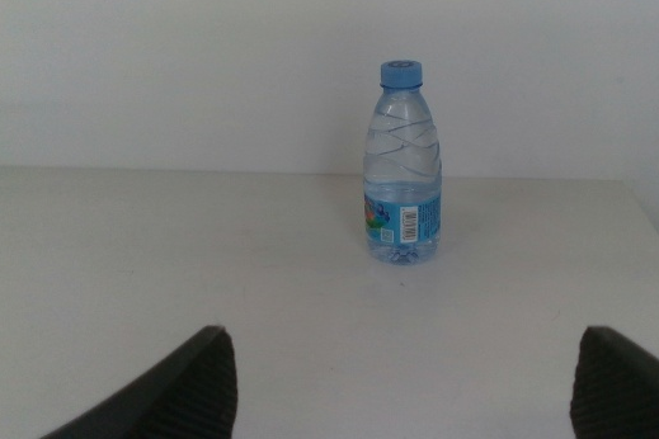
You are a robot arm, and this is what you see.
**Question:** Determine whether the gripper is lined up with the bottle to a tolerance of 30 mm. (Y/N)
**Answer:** N

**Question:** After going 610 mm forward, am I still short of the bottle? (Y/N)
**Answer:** N

